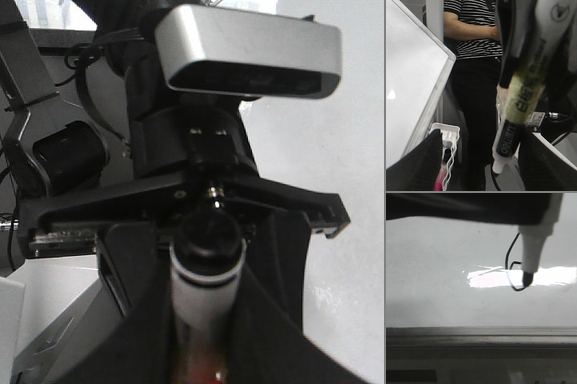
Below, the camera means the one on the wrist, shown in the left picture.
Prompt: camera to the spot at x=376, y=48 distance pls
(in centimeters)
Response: 42.8 centimeters

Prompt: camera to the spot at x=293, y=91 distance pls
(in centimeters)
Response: 15.3 centimeters

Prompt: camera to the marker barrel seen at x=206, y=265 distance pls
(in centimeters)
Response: 7.5 centimeters

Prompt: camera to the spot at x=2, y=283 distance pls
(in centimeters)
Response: 17.6 centimeters

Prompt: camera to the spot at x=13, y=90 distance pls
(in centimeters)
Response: 39.1 centimeters

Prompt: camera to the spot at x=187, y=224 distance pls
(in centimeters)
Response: 7.9 centimeters

